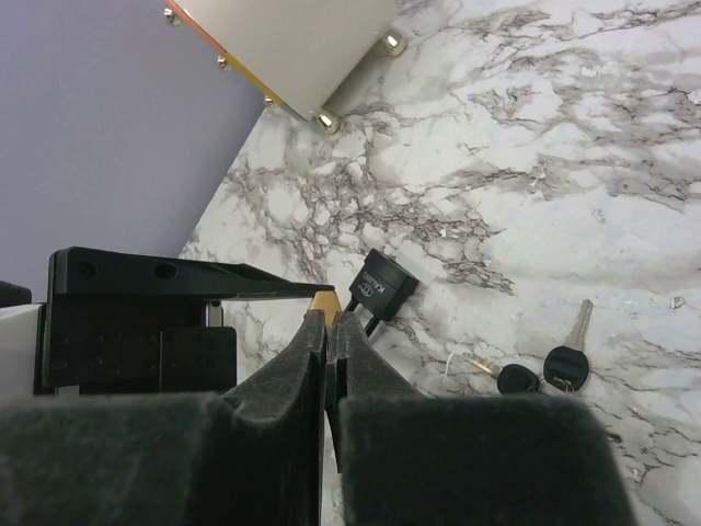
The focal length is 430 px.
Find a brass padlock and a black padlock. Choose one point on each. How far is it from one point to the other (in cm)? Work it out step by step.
Brass padlock: at (322, 298), depth ≈ 19.5 cm
Black padlock: at (382, 285), depth ≈ 38.4 cm
Offset in the image plane ≈ 4.0 cm
Depth offset = 38.4 − 19.5 = 18.9 cm
Total distance = √(offset in the image plane² + depth offset²) = √(4.0² + 18.9²) = 19.3 cm
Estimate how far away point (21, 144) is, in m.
0.585
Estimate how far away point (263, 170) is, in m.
0.650
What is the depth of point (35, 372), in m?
0.188
